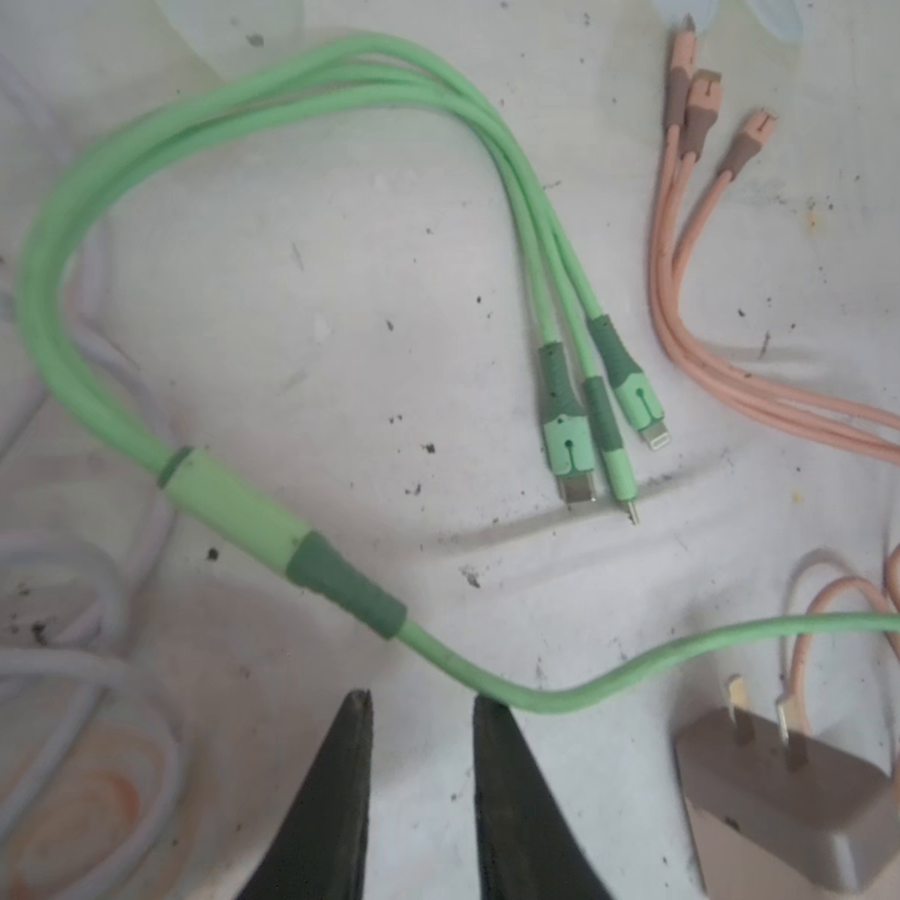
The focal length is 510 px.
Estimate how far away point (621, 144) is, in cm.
15.9
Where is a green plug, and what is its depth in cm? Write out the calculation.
Pixel: (565, 420)
Edges: (552, 342), (578, 501)
Apparent size = sqrt((578 - 552)^2 + (501 - 342)^2) = 161 px
Actual size ≈ 4.1 cm
Distance from the camera = focal length * actual size / apparent size = 510 * 4.1 / 161 = 13.0 cm
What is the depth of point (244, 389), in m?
0.106
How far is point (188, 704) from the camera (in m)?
0.096
